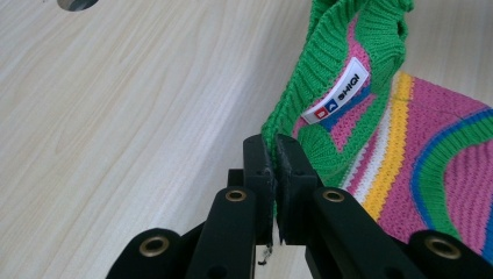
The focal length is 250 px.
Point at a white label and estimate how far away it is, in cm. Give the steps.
Pixel: (354, 78)
Endpoints: (311, 123), (362, 66)
Apparent span = √((362 − 311)² + (123 − 66)²) = 76 px
True span ≈ 3.3 cm
Depth = focal length × true span ÷ apparent span = 250 × 3.3 ÷ 76 = 10.9 cm
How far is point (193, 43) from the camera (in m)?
0.248
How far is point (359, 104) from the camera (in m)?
0.135
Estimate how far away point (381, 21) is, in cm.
11.7
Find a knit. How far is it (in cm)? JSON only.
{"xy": [418, 179], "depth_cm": 19.0}
